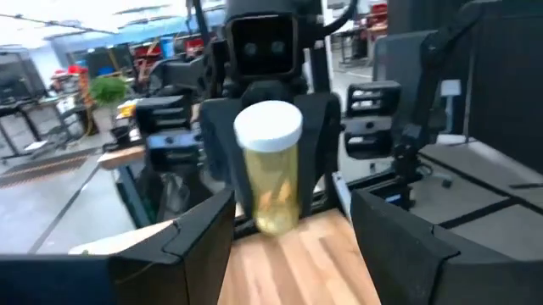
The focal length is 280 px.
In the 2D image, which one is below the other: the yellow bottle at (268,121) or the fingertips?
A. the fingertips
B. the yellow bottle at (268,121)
A
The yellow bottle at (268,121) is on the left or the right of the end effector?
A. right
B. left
B
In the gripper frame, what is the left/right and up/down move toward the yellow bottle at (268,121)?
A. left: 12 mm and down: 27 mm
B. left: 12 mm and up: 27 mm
B
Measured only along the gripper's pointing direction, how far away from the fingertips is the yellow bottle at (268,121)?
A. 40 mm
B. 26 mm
B
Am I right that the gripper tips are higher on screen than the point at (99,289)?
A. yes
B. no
A
